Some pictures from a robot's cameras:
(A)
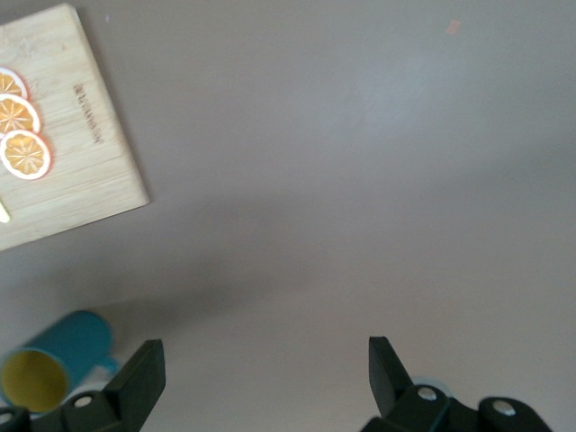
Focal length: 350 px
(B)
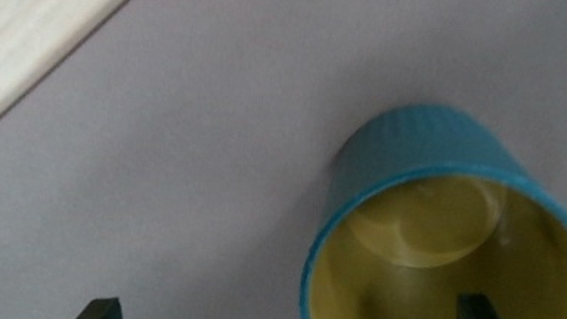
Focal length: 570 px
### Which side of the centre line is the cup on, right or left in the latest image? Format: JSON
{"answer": "right"}

